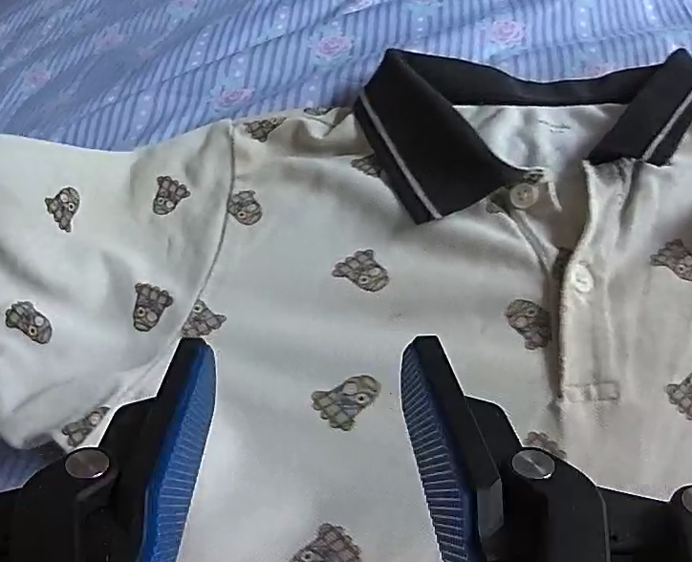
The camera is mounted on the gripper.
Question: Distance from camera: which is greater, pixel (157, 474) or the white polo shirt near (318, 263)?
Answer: white polo shirt near (318, 263)

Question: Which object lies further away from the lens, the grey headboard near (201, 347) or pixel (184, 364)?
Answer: Grey headboard not visible.

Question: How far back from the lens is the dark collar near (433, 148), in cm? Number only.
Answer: 24.2

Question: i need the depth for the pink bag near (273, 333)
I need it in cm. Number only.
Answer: No pink bag in this image.

